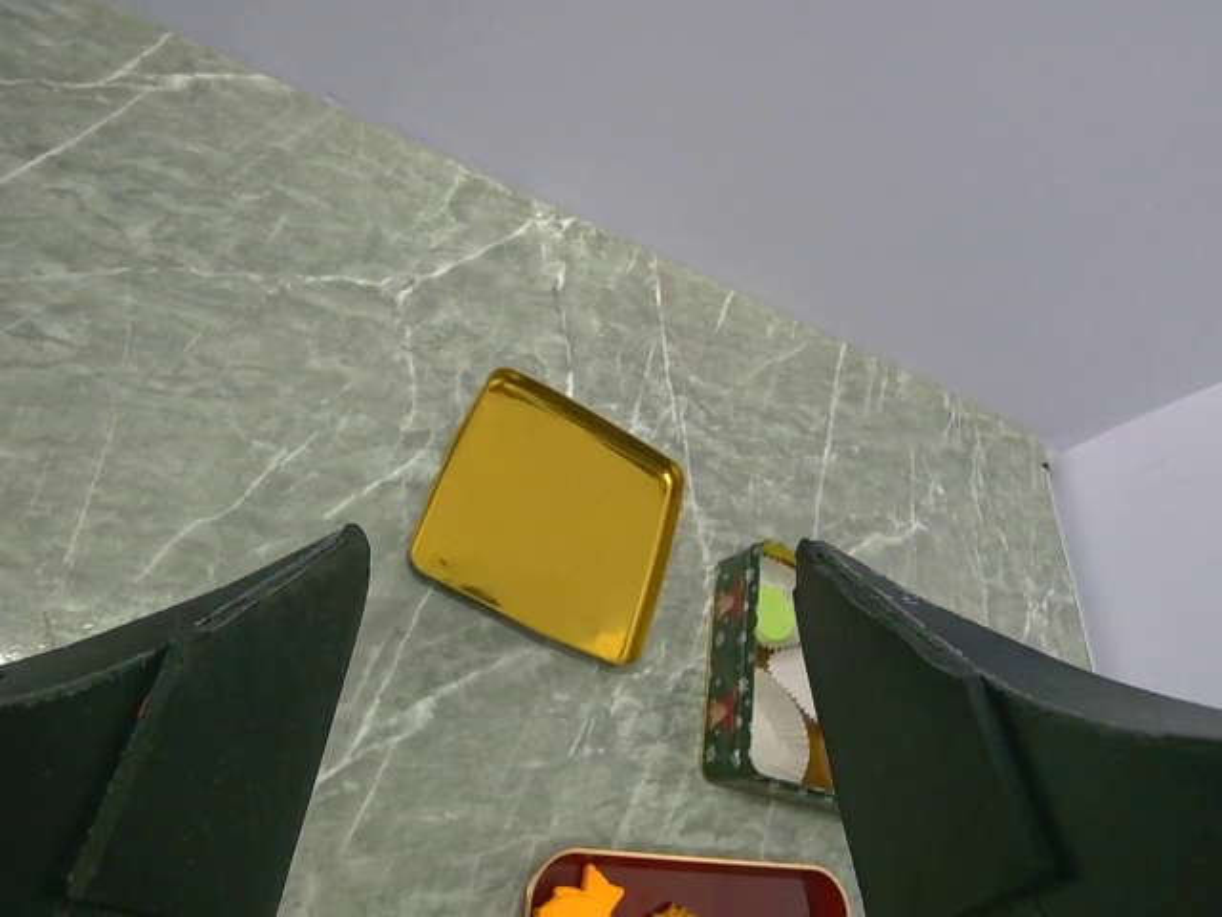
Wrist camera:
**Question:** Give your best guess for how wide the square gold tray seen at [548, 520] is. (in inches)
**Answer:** 7.0 in

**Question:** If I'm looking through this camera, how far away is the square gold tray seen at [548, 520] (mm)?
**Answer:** 534 mm

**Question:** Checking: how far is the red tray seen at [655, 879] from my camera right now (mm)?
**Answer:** 463 mm

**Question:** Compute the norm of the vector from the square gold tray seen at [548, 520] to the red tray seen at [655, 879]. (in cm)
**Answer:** 24.1 cm

